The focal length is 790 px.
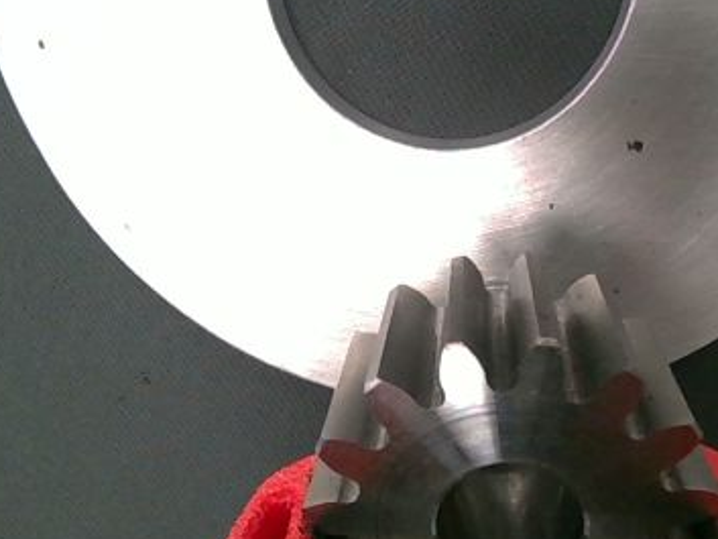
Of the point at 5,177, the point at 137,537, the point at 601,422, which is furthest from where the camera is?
the point at 137,537

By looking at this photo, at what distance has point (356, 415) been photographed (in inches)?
3.12

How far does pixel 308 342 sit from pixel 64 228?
4.5 centimetres

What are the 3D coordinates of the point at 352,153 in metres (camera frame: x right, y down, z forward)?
(-0.001, -0.017, 0.115)

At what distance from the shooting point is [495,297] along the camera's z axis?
0.334ft

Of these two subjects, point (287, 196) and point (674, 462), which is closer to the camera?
point (674, 462)

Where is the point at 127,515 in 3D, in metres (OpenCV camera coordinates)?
(-0.044, 0.047, 0.153)

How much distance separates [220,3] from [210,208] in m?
0.029

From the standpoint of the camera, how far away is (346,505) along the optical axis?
0.078 m

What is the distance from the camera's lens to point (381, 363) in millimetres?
78

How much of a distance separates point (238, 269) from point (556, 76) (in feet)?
0.182

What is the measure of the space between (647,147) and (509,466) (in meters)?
0.054

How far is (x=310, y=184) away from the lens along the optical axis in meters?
0.117

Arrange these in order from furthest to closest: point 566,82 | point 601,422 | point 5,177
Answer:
point 5,177 → point 566,82 → point 601,422

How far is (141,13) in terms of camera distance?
0.112 meters

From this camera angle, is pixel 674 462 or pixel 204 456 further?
pixel 204 456

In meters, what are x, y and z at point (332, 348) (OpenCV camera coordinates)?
(-0.004, 0.013, 0.125)

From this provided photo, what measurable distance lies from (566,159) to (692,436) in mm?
50

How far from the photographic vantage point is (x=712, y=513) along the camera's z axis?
0.244 ft

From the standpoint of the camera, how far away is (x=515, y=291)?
0.312 feet

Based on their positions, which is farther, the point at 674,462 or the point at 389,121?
the point at 389,121

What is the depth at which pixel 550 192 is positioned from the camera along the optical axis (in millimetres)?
113
